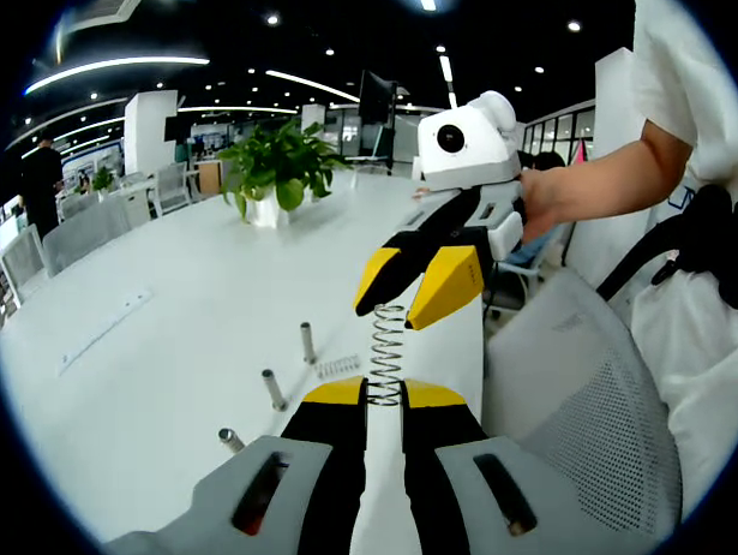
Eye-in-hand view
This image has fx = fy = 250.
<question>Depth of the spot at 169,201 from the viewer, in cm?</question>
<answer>223.5 centimeters</answer>
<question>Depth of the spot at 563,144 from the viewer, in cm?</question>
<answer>326.0 centimeters</answer>
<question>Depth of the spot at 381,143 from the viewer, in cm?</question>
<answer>178.1 centimeters</answer>
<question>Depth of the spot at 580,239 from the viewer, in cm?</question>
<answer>216.0 centimeters</answer>
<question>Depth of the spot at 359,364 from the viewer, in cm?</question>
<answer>29.7 centimeters</answer>
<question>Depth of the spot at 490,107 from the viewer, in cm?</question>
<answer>14.4 centimeters</answer>
